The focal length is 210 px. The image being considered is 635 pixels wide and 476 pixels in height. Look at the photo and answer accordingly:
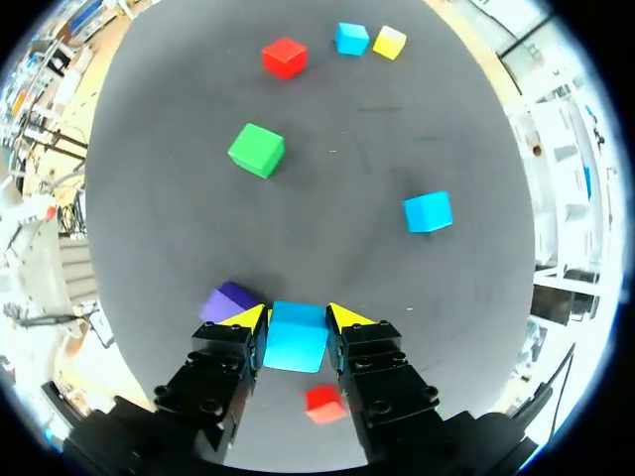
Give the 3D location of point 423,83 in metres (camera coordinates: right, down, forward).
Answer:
(0.145, -0.180, 0.177)

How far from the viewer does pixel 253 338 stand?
72 mm

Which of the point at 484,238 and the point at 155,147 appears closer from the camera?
the point at 155,147

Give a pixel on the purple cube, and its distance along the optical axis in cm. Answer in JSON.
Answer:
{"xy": [229, 300], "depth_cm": 13.7}

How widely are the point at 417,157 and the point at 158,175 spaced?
10.02 inches

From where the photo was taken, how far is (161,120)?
162 millimetres

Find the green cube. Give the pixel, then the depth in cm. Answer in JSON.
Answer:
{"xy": [256, 149], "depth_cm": 13.8}

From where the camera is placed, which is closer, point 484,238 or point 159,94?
point 159,94

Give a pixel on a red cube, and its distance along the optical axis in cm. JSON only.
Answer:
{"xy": [324, 402], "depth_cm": 14.7}

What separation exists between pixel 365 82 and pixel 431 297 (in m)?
0.23

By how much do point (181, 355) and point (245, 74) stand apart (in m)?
0.30

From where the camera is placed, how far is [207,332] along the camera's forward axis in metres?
0.07

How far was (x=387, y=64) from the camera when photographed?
17.4 cm

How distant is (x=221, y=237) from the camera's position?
6.57 inches

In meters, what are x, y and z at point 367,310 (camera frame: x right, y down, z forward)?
(0.057, 0.072, 0.174)

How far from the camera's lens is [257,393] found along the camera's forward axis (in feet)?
0.55

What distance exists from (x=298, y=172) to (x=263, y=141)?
43 millimetres

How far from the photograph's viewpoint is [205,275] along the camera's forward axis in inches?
6.53

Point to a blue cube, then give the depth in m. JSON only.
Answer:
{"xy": [296, 338], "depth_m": 0.090}

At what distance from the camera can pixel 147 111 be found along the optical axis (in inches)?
6.32
